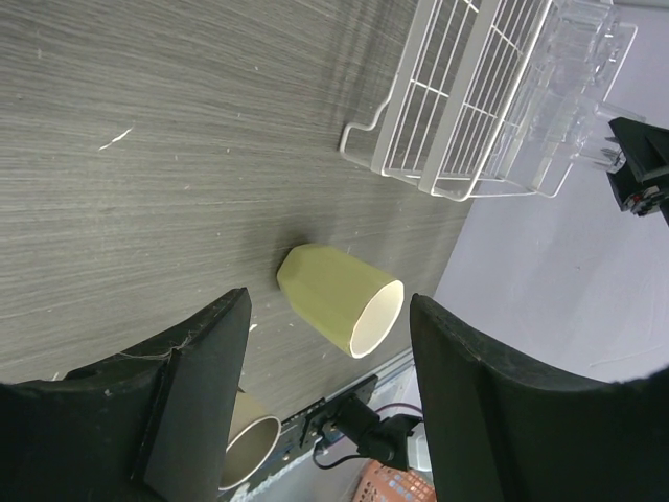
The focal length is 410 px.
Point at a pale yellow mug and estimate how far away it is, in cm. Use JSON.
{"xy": [342, 295], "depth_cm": 36.1}
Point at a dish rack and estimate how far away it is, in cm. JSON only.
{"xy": [461, 91], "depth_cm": 32.2}
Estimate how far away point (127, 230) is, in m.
0.28
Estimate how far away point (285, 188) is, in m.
0.38
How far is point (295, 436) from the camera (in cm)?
62.4
